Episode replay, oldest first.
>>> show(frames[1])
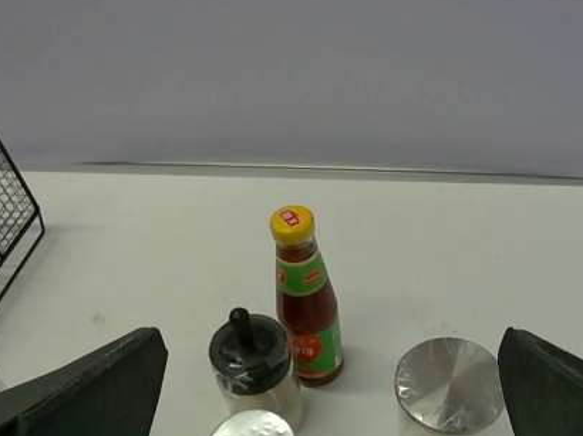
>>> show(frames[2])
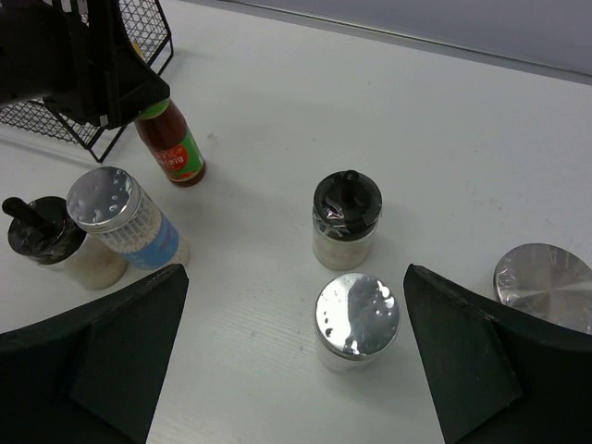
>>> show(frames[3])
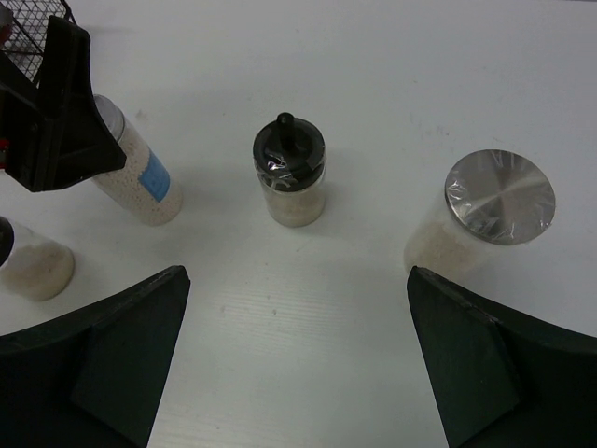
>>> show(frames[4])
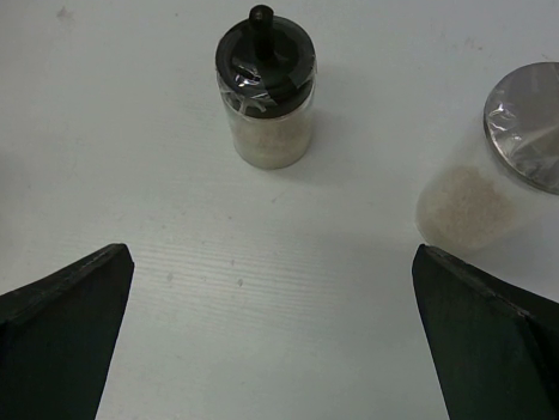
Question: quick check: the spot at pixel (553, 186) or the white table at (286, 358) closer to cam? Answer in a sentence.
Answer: The spot at pixel (553, 186) is in front.

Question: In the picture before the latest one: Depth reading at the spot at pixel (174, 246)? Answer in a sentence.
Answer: It's about 39.7 cm away.

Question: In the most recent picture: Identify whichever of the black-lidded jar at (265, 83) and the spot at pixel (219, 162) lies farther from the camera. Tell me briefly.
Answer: The spot at pixel (219, 162).

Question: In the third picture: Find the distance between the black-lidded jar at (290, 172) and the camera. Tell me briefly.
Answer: About 30.0 cm from the camera.

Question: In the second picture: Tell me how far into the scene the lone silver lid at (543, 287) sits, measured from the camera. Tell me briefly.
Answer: Roughly 23.5 cm from the viewpoint.

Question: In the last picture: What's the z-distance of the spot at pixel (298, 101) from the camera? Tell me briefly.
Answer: Maybe 28.9 cm.

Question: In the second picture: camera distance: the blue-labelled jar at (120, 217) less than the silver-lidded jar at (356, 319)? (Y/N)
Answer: N

